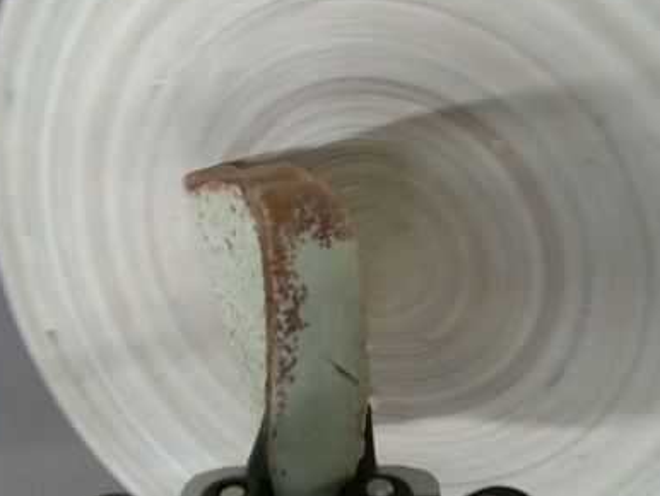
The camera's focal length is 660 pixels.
When you look at this picture and think about how far things are from the camera, which would you say is nearer, the plate located at <582, 43> or the toast located at <300, 332>?
=> the toast
When you look at this picture and think about how far things are from the camera, which would you say is nearer, pixel <404, 329> or pixel <151, 31>?
=> pixel <151, 31>
When you look at this picture and think about how far things are from the camera, which would you say is nearer, pixel <380, 45> or pixel <147, 197>?
=> pixel <380, 45>
When you look at this picture and think about how far things are from the camera, which would you say is nearer, pixel <580, 69> or pixel <271, 310>?
=> pixel <271, 310>
